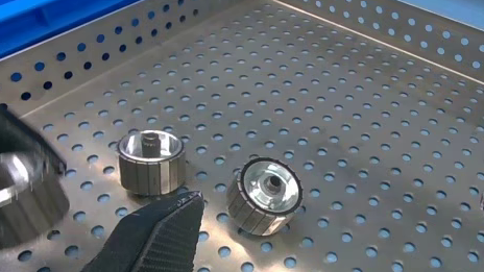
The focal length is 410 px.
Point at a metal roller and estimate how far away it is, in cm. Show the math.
Pixel: (266, 191)
Edge pixels: (243, 230), (284, 164)
Apparent span = sqrt((284 - 243)^2 + (230 - 164)^2) = 78 px
Real span ≈ 4.5 cm
Distance from the camera = focal length * real span / apparent span = 410 * 4.5 / 78 = 23.7 cm
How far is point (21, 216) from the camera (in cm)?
16.6
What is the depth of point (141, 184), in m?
0.24
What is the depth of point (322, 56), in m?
0.38
